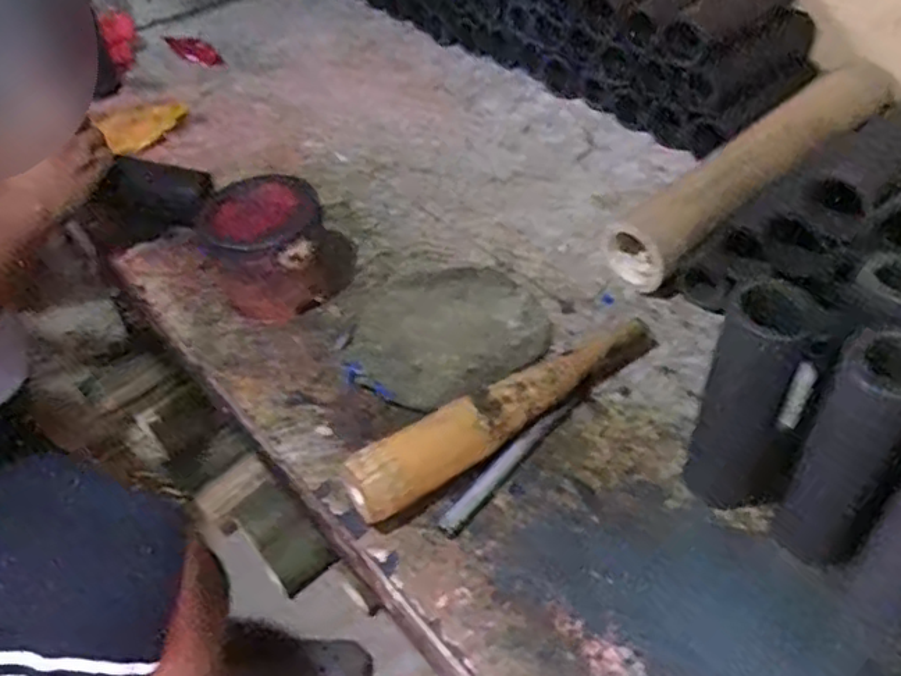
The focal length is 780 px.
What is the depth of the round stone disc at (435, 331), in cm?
69.2
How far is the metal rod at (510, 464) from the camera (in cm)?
59.4
